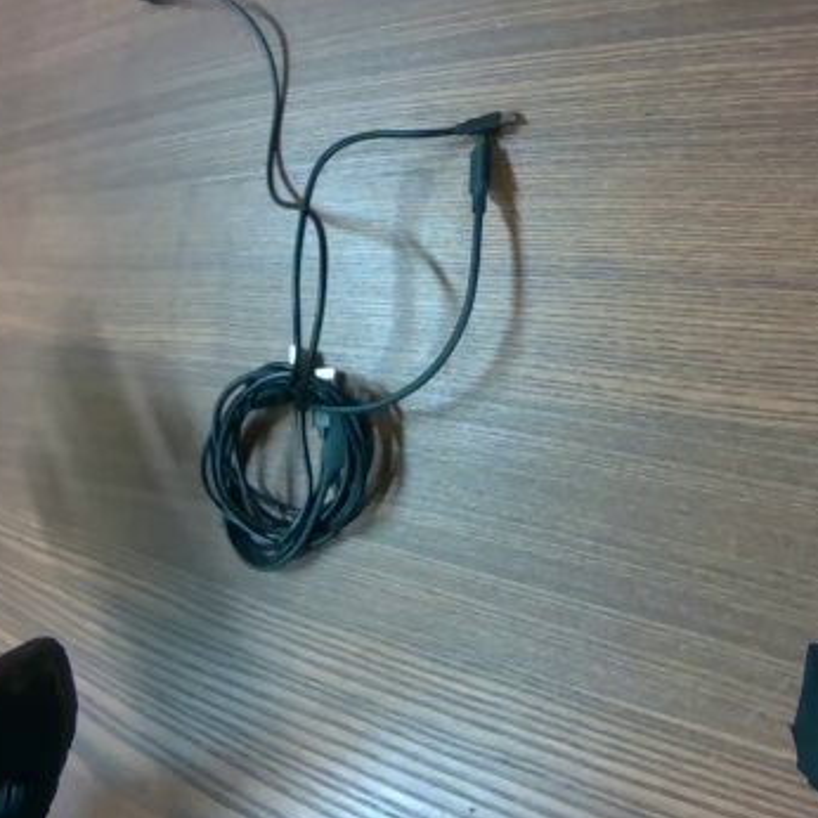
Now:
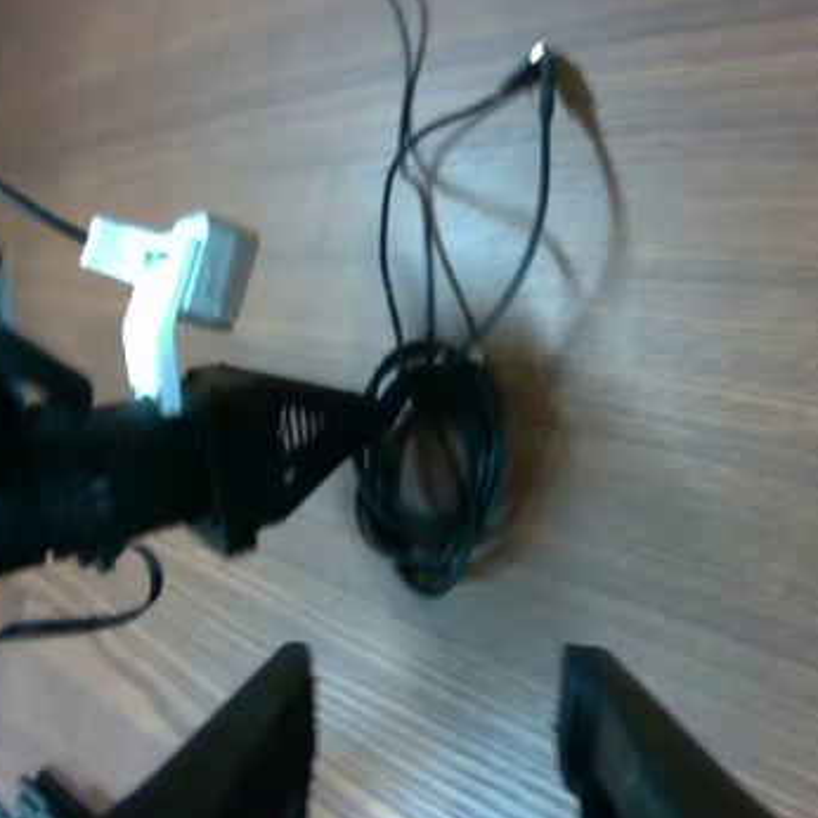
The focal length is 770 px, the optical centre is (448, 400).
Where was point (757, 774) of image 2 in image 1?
[576, 707]
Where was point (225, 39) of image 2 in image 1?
[85, 57]
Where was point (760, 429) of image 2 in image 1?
[566, 402]
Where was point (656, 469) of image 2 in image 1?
[483, 443]
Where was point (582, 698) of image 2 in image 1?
on the gripper
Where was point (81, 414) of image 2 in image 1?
moved
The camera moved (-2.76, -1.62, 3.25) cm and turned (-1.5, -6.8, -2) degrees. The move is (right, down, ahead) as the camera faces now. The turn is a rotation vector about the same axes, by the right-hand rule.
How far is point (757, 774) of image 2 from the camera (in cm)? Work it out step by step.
In image 1: (576, 707)
Lens distortion: small
Without the rotation = (576, 707) rotated by (1.5, 6.8, 2) degrees = (660, 698)
Parallax in x = 660 - 757 = -97 px
Pixels from centre = 660 - 448 = 212 px
Depth = (focal length · move right - pixels from centre · move ahead) / parallax = (770 · (-2.76) - 212 · 3.25) / (-97) = (-2125.2 - 689) / (-97) = -2814.2 / (-97) = 29.0 cm
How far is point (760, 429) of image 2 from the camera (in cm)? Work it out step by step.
In image 1: (566, 402)
Lens distortion: small
Without the rotation = (566, 402) rotated by (1.5, 6.8, 2) degrees = (662, 387)
Parallax in x = 662 - 760 = -98 px
Pixels from centre = 662 - 448 = 214 px
Depth = (focal length · move right - pixels from centre · move ahead) / parallax = (770 · (-2.76) - 214 · 3.25) / (-98) = (-2125.2 - 695.5) / (-98) = -2820.7 / (-98) = 28.8 cm
